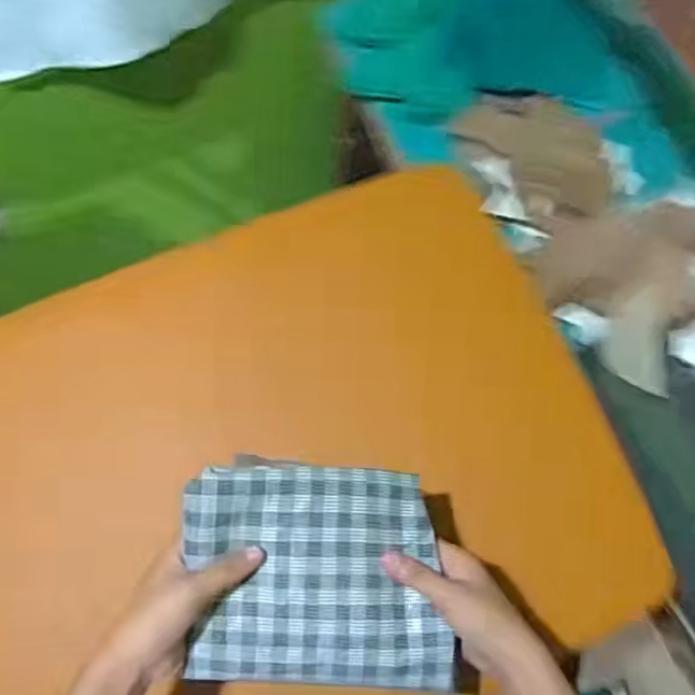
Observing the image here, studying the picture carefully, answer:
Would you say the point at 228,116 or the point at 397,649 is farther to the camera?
the point at 228,116

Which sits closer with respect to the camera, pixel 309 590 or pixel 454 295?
pixel 309 590

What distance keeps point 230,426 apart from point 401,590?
1.429 ft

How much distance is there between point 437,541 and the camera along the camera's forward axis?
46.5cm

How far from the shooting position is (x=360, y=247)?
832 mm

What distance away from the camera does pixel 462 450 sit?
0.849m

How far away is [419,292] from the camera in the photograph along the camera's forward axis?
2.771 ft

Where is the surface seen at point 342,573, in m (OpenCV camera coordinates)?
(-0.003, 0.154, 0.429)

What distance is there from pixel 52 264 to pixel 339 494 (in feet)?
3.078

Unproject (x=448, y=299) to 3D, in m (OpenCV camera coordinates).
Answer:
(0.120, -0.050, 0.841)

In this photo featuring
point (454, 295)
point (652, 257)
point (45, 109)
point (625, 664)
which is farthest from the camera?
point (625, 664)

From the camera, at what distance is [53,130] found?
1.055 metres

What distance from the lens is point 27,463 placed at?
65.8 centimetres

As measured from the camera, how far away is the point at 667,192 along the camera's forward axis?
0.804 meters

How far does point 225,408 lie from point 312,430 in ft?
0.384

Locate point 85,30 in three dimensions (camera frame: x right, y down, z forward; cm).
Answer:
(-29.1, -33.7, 81.3)

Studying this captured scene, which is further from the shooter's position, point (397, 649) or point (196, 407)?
point (196, 407)

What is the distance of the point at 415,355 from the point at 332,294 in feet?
0.421

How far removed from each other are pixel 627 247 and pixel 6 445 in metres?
0.682

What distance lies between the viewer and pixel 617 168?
83.4cm

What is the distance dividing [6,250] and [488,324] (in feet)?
2.612

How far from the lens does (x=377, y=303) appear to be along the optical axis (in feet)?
2.794

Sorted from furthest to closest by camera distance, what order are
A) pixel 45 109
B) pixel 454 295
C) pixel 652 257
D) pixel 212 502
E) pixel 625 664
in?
pixel 625 664
pixel 45 109
pixel 454 295
pixel 652 257
pixel 212 502
